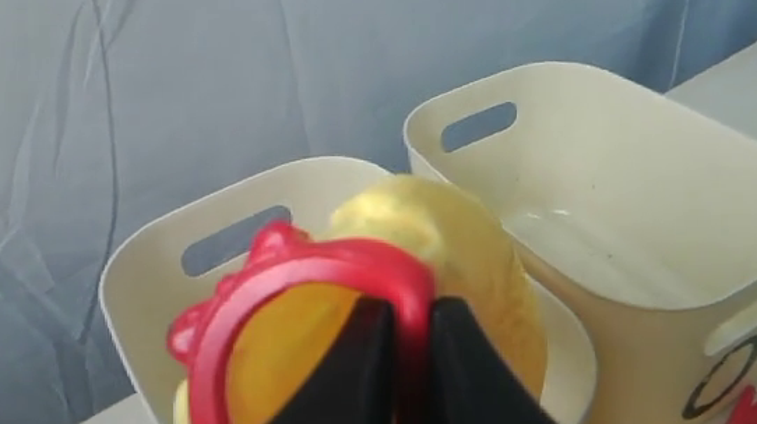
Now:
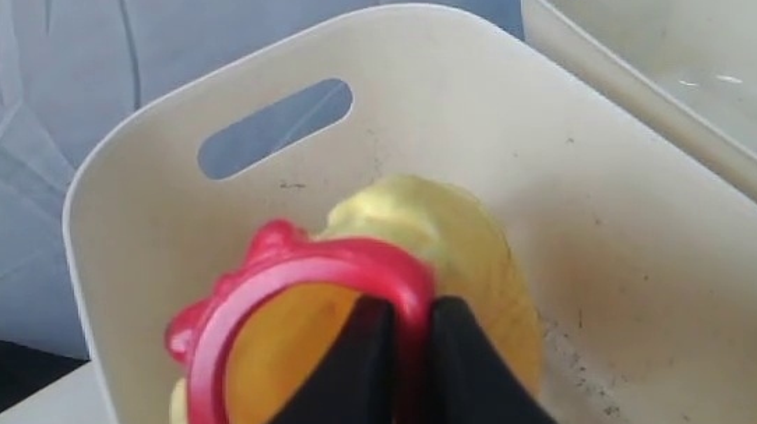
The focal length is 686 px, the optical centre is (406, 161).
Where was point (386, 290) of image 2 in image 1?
moved
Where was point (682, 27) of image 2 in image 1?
[527, 175]
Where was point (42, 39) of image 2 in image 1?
[48, 175]
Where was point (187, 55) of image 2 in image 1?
[158, 188]
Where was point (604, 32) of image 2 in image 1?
[471, 178]
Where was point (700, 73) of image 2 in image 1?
[543, 208]
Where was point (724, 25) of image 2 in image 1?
[555, 175]
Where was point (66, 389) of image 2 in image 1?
out of view
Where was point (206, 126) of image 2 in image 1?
[189, 238]
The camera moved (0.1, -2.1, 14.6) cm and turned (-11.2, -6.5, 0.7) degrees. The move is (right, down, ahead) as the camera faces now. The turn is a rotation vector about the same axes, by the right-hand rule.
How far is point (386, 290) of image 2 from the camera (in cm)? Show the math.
Same point in image 1: it moved, so can't triangulate
Depth ≈ 11.0 cm
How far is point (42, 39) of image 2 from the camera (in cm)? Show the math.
Same point in image 1: (48, 175)
Lens distortion: small
Corrected for the turn = (48, 175) rotated by (11.2, 6.5, -0.7) degrees = (137, 46)
Shift in x = 137 - 42 = 95 px
Pixels from centre = 137 - 406 = -269 px
Depth = (focal length · move right - pixels from centre · move ahead) / shift = (686 · 0.1 - (-269) · 14.6) / 95 = (68.6 - (-3927.4)) / 95 = 3996 / 95 = 42.1 cm
